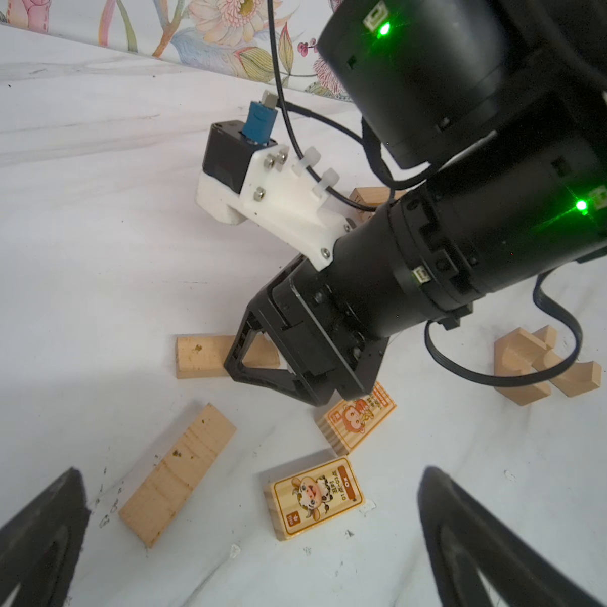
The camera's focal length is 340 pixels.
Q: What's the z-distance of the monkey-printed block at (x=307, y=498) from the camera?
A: 21 cm
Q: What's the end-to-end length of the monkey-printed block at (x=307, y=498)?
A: 6 cm
